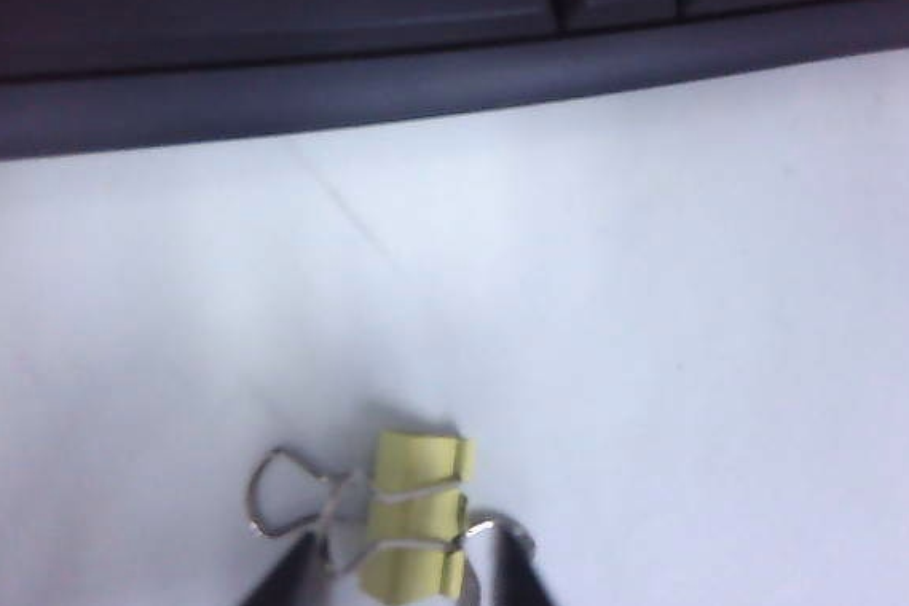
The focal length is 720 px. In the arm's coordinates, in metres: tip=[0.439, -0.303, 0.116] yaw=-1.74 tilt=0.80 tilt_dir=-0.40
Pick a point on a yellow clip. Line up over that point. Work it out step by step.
Yellow clip: at (417, 517)
Where the gripper would land: (390, 532)
Gap right in the picture ~ 0.005 m
Gap up in the picture ~ 0.003 m
Picture right, in the arm's axes = (cos(yaw), sin(yaw)) = (cos(-1.74), sin(-1.74)) = (-0.168, -0.986)
Picture up, in the arm's axes = (-sin(yaw), cos(yaw)) = (0.986, -0.168)
Move = gap right * picture right + gap up * picture up = 0.005 * (-0.168, -0.986) + 0.003 * (0.986, -0.168) = (0.002, -0.005) m
Goal = tip + move = (0.439, -0.303) + (0.002, -0.005) = (0.441, -0.308) m
Length of the move = sqrt(0.002**2 + (-0.005)**2) = 0.005 m
Already lined up (within 0.02 m)? 0.005 < 0.02, so yes
